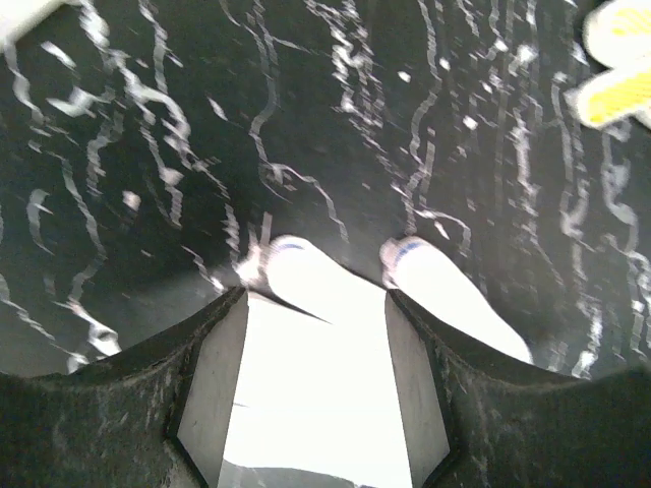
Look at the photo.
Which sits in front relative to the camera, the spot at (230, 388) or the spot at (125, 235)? spot at (230, 388)
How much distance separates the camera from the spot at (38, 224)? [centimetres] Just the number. 17.7
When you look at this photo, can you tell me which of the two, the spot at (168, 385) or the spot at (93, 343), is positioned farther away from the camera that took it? spot at (93, 343)
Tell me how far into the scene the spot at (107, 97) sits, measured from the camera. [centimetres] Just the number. 17.8
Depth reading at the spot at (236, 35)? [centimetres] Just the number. 19.1
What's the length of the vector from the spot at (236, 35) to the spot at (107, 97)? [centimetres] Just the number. 6.7
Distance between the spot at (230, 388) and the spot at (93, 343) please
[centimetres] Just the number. 10.5
